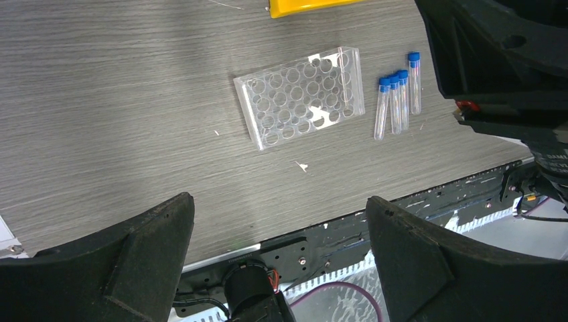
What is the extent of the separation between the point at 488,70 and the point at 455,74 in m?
0.024

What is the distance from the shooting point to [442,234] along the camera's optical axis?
90mm

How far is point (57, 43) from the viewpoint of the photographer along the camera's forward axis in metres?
0.244

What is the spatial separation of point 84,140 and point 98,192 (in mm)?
58

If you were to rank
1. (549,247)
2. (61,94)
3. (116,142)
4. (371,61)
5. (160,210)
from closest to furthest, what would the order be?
(160,210) → (61,94) → (116,142) → (371,61) → (549,247)

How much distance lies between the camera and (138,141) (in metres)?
0.299

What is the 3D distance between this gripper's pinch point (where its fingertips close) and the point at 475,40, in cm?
13.9

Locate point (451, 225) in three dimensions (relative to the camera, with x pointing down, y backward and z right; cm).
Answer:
(11.8, -54.4, 31.7)

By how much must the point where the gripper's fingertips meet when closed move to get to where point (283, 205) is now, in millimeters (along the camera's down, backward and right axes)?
(40, -246, 2)

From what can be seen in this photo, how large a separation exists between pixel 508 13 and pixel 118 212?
36.8 cm

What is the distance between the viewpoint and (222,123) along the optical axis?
1.052 ft

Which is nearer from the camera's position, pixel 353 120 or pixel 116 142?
pixel 116 142

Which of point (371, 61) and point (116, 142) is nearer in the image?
point (116, 142)

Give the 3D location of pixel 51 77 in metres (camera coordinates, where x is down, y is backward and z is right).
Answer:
(-0.075, -0.252, -0.204)

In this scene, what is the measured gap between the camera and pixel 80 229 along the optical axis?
0.313 m

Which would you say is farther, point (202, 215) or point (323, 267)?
point (323, 267)

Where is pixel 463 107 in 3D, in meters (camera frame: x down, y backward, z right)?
(-0.036, -0.187, 0.117)

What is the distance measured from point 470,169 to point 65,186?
0.590 metres

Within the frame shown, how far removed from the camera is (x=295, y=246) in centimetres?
42.2

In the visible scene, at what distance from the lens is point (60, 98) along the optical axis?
0.855 ft

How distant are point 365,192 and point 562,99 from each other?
328mm

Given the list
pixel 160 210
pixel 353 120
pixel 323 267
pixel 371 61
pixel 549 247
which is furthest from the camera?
pixel 549 247

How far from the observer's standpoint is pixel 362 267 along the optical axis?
0.504 metres

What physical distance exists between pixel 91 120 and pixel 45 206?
105mm

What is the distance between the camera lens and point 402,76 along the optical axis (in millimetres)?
366

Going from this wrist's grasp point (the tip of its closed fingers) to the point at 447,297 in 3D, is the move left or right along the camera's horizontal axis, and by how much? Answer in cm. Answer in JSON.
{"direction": "right", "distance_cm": 4.5}

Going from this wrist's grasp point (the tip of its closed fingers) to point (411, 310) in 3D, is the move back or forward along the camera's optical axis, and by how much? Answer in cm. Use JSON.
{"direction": "back", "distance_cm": 5.4}
